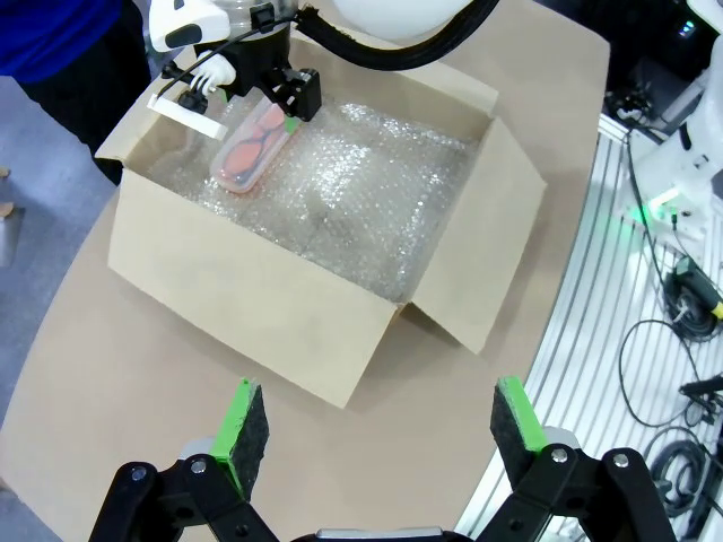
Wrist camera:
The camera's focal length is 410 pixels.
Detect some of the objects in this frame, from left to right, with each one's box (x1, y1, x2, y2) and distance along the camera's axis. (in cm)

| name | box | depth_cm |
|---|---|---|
| open cardboard box | [97, 35, 545, 408] | 39.0 |
| clear bubble wrap | [145, 93, 478, 303] | 49.8 |

